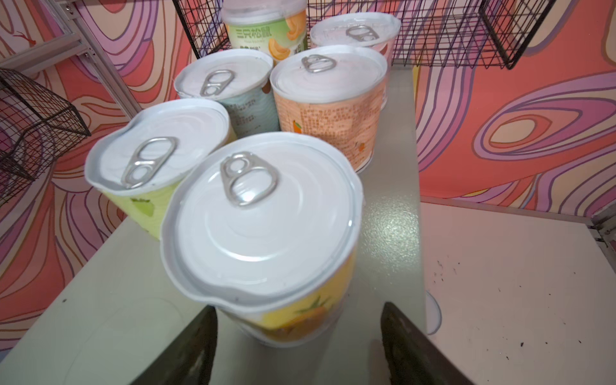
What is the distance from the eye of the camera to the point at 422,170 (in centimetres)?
54.1

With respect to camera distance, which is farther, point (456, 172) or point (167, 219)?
point (456, 172)

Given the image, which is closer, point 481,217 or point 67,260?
point 481,217

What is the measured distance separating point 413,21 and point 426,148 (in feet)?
0.82

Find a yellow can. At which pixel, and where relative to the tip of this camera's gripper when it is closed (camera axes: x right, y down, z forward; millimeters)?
(263, 226), offset (-10, -39, -17)

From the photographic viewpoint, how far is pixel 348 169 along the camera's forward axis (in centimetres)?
8.7

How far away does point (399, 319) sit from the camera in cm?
8.0

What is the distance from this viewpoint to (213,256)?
2.85 inches

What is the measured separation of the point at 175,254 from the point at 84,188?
0.72m

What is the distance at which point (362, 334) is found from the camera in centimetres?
10.4

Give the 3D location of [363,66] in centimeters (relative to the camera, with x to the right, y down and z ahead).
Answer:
(4.5, -7.6, 14.1)

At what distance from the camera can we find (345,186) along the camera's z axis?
0.08 metres

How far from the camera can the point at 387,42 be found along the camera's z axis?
0.17 meters

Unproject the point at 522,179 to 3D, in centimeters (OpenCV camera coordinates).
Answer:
(51.0, -2.6, 48.4)

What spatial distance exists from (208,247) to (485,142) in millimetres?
584

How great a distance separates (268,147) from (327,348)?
0.09m

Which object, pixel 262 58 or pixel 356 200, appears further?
pixel 262 58

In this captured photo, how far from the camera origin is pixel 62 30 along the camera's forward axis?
0.49 meters

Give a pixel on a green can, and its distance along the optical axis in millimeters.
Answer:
[157, 157], 111 millimeters
